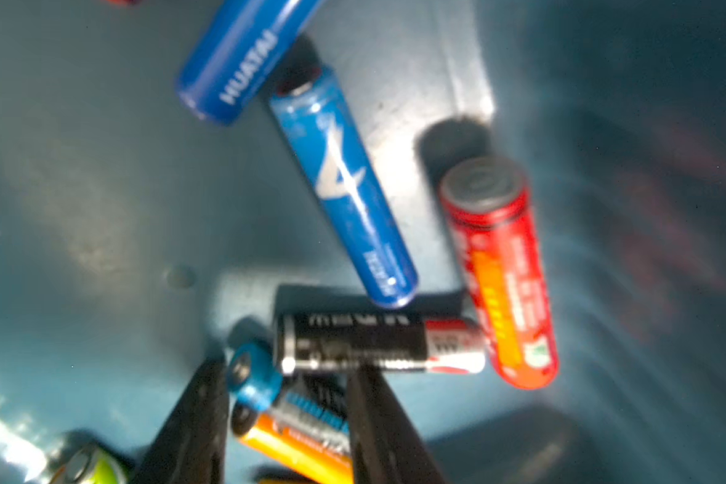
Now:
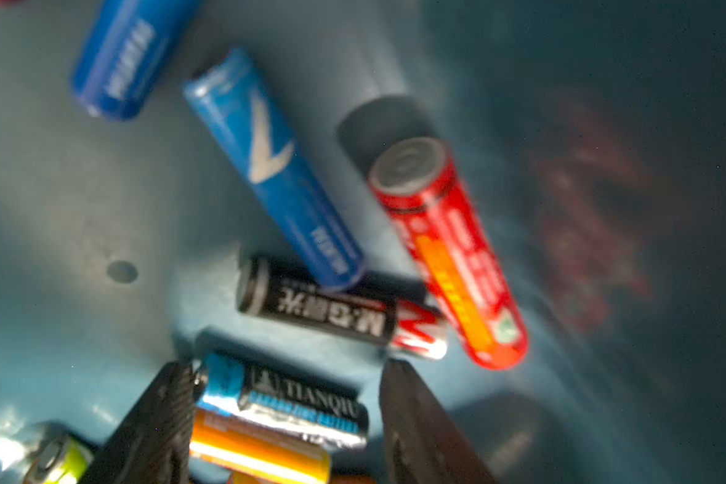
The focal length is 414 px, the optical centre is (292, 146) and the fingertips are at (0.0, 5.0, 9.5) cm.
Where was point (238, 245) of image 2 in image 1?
[293, 256]
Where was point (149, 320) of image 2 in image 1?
[193, 329]
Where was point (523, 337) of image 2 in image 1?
[554, 363]
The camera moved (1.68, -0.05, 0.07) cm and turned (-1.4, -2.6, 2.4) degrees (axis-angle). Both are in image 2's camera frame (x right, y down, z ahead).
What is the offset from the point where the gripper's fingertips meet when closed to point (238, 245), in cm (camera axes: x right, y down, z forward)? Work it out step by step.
Match in image 1: (293, 256)
Lens distortion: small
Corrected for the turn = (293, 256) rotated by (1.4, 2.6, -2.4) degrees = (316, 245)
Parallax in x = 316 − 238 = 78 px
Pixels from centre = 316 − 292 = 24 px
Depth = (focal length × move right − pixels from centre × move ahead) / parallax = (414 × 1.68 − 24 × 0.07) / 78 = (695.52 − 1.68) / 78 = 693.84 / 78 = 8.9 cm
Right of the camera = (x − centre x) × depth / focal length = (238 − 292) × 8.9 / 414 = -1.2 cm
Down from the camera = (y − centre y) × depth / focal length = (245 − 146) × 8.9 / 414 = 2.1 cm
Offset = (right, down, depth) − fingertips = (-1.2, 2.1, 8.9) − (0.0, 5.0, 9.5) = (-1.2, -2.9, -0.6) cm
Between the fingers? no
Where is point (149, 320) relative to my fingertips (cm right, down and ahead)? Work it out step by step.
Match in image 1: (193, 329)
Lens distortion: small
Corrected for the turn = (193, 329) rotated by (1.4, 2.6, -2.4) degrees = (221, 319)
Parallax in x = 221 − 149 = 72 px
Pixels from centre = 221 − 292 = -71 px
Depth = (focal length × move right − pixels from centre × move ahead) / parallax = (414 × 1.68 − (-71) × 0.07) / 72 = (695.52 − (-4.97)) / 72 = 700.49 / 72 = 9.7 cm
Right of the camera ≈ -3.4 cm
Down from the camera ≈ 3.8 cm
Offset = (right, down, depth) − fingertips = (-3.4, 3.8, 9.7) − (0.0, 5.0, 9.5) = (-3.4, -1.2, 0.2) cm
Between the fingers? maybe
